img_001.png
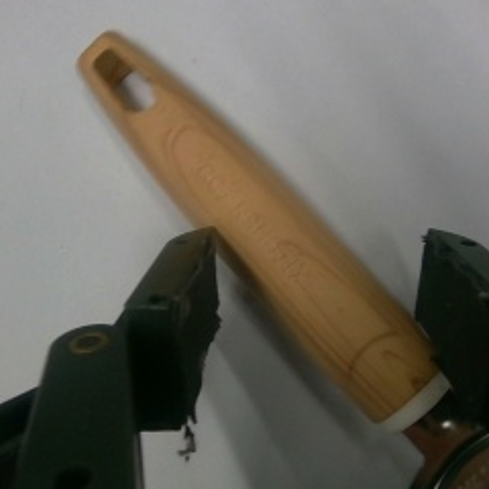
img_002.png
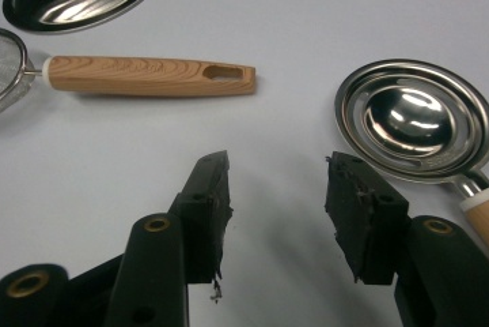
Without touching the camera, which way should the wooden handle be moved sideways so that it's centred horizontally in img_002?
right
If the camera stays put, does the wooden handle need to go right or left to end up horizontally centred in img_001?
left
